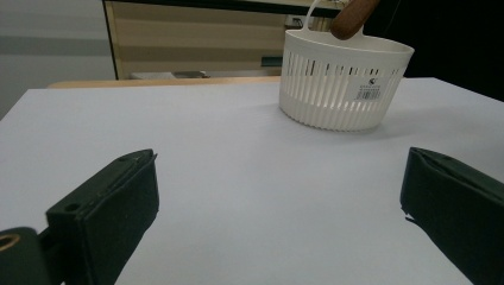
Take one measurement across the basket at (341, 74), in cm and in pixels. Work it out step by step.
True size ~ 13.6 cm
Opposite edges: (282, 72), (397, 84)
Size in pixels = sqrt((397 - 282)**2 + (84 - 72)**2) = 116 px
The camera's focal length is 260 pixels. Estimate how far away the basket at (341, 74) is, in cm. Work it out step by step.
Depth = focal length * true size / size in pixels = 260 * 13.6 / 116 = 30.5 cm
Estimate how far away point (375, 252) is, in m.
0.174
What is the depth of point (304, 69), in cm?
29.6
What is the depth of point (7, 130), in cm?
25.9
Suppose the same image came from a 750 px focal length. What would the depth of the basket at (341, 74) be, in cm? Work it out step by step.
Depth = focal length * true size / size in pixels = 750 * 13.6 / 116 = 87.9 cm
